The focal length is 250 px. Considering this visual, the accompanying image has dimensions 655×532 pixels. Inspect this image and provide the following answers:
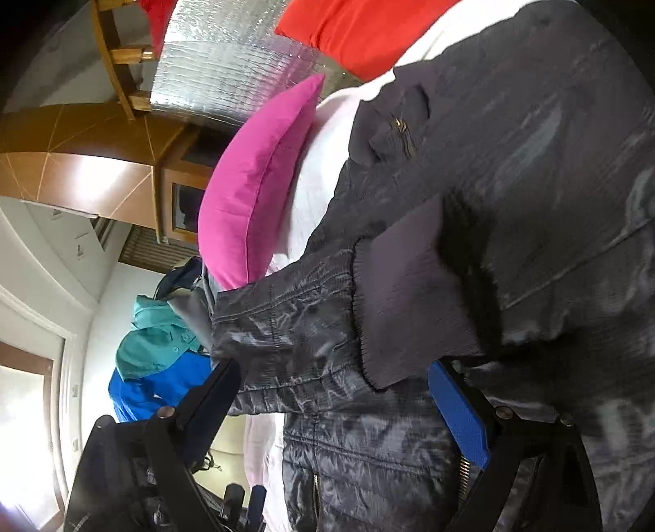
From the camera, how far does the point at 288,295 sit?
0.213 metres

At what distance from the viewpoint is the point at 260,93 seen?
1.857ft

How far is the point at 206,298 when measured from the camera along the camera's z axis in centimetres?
68.7

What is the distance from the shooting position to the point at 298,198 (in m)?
0.380

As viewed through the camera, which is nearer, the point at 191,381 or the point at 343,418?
the point at 343,418

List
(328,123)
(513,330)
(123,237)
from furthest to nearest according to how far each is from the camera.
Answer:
1. (123,237)
2. (328,123)
3. (513,330)

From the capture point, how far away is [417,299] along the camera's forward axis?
12.0 centimetres

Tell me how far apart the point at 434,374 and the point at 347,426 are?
115 millimetres

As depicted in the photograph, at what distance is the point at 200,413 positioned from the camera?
0.223 ft

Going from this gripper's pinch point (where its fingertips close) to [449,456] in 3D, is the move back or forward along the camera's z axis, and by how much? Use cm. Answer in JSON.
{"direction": "back", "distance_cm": 3.3}

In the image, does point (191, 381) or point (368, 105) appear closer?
point (368, 105)

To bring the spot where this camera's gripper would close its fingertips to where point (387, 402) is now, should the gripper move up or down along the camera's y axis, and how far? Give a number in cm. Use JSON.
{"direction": "down", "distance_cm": 3.8}

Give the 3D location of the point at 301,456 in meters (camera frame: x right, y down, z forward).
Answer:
(-0.033, 0.179, 0.224)

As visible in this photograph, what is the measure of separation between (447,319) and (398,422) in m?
0.074

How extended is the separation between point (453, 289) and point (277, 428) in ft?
1.321

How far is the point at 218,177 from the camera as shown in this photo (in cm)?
35.7

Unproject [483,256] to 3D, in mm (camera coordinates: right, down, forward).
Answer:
(76, -16, 110)

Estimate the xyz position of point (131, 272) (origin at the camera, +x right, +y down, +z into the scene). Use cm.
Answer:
(-311.0, -24.8, 295.6)

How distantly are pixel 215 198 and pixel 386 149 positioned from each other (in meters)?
0.278

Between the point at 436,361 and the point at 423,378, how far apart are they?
0.128ft

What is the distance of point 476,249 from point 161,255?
13.300 feet

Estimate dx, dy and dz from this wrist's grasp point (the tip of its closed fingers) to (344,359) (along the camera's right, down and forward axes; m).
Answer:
(0.006, 0.007, 0.024)

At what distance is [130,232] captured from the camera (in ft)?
9.706

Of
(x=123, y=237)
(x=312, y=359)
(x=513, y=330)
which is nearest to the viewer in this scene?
(x=513, y=330)

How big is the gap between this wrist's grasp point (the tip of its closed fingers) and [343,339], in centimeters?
2.8

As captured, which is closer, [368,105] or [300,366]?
[300,366]

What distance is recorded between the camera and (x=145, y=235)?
307.2 cm
